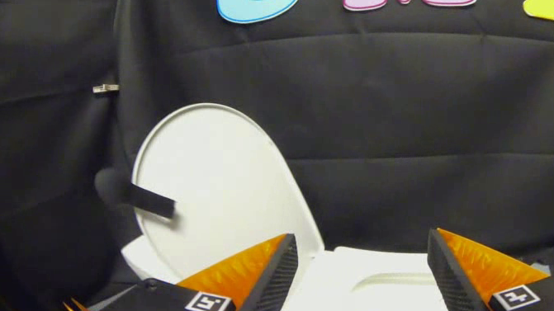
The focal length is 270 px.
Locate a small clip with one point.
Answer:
(106,88)

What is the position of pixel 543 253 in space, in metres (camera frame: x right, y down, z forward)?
(0.918, 0.483, 0.571)

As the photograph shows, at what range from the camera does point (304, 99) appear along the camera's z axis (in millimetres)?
729

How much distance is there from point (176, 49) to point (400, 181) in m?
0.882

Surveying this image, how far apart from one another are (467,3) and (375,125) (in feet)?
1.540

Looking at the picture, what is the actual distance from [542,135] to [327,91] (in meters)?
0.656

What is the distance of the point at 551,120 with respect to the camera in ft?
1.510

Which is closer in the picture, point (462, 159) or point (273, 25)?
point (462, 159)

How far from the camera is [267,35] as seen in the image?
2.322ft

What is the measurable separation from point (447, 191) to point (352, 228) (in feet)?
1.076

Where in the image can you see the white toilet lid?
(215,183)

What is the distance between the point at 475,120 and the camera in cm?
56.4

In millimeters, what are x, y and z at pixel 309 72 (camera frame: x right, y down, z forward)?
(79, -258, 699)

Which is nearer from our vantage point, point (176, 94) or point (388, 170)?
point (388, 170)

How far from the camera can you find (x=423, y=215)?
72.0 cm

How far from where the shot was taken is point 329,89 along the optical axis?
69.4 cm

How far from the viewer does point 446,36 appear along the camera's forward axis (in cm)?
52.2

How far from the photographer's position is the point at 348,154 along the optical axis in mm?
736
